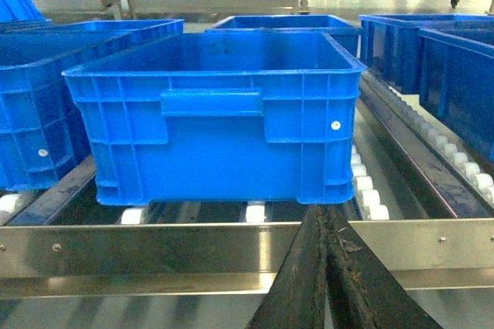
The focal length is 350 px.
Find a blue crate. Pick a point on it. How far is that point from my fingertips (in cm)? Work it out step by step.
Where the fingertips would meet: pixel (315, 217), depth ≈ 10.1 cm
Blue crate: pixel (211, 120), depth ≈ 37.6 cm
Forward = object depth - fingertip depth = 37.6 - 10.1 = 27.5 cm
Right of the fingertips ≈ -8.7 cm
Down from the fingertips ≈ -4.2 cm
Total distance = sqrt(forward^2 + right^2 + down^2) = sqrt(27.5^2 + (-8.7)^2 + (-4.2)^2) = 29.1 cm
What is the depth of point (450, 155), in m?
0.57
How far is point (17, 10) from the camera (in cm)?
104.8
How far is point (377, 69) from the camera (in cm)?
105.7
